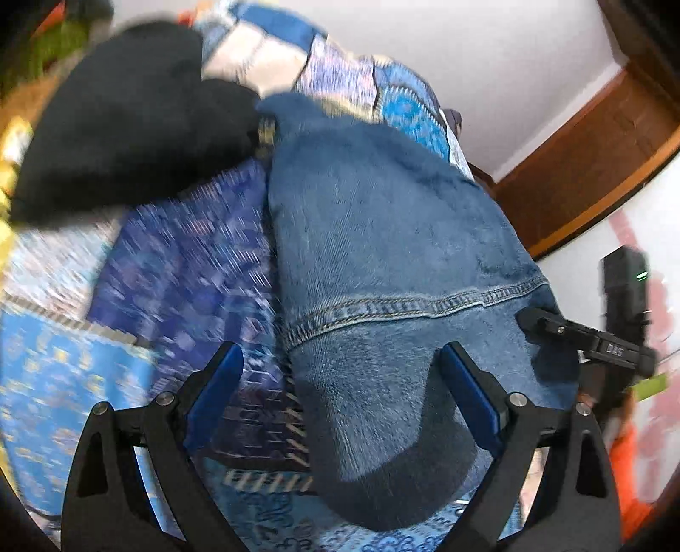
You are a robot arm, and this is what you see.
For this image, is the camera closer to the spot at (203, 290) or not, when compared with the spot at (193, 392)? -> nope
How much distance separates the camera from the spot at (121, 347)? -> 5.7 inches
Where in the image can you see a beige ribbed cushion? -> I don't see any beige ribbed cushion in this image.
